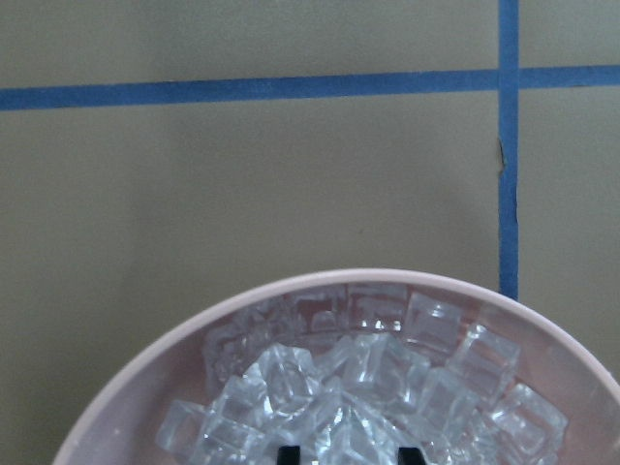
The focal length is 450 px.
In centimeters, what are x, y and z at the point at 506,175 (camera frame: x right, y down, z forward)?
(9.8, -2.8, 22.6)

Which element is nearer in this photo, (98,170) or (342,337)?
(342,337)

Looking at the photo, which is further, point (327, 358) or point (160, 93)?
point (160, 93)

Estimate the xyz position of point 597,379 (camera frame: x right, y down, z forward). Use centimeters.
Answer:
(8.7, 4.5, 13.6)

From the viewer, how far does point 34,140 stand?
21.0 centimetres

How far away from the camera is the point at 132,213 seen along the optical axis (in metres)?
0.216

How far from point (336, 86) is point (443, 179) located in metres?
0.070

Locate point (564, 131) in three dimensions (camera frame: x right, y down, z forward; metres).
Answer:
(0.128, -0.050, 0.225)

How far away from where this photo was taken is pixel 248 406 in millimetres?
170

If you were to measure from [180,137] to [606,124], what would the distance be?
21.3cm

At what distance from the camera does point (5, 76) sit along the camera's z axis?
206mm

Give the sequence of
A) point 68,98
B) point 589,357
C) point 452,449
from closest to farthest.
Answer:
point 589,357 → point 452,449 → point 68,98

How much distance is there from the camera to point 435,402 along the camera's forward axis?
167mm

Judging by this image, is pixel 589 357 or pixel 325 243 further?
pixel 325 243

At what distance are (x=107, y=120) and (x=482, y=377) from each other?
199mm

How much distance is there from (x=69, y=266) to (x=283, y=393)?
0.410 feet

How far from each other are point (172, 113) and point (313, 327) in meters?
0.120

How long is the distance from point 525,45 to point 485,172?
0.213 ft

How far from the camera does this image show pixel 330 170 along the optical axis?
220mm

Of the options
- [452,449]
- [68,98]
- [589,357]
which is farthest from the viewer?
[68,98]

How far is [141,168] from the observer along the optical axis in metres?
0.214

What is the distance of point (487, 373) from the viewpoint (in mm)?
173

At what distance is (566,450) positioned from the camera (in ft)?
0.576
